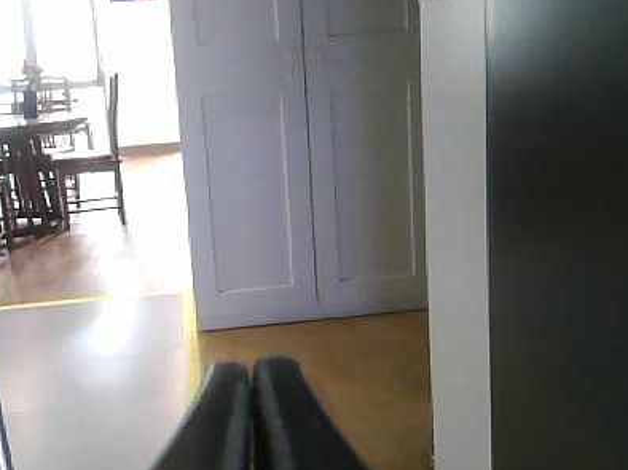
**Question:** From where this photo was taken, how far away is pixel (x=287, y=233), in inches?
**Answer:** 101 in.

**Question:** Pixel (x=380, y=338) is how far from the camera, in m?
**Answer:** Its depth is about 2.48 m.

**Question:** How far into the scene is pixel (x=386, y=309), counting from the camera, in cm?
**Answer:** 267 cm from the camera.

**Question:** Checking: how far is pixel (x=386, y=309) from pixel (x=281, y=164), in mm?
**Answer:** Best guess: 607 mm.

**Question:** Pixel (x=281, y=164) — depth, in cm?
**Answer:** 251 cm, roughly.

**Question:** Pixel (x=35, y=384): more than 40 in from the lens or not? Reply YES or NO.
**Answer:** YES

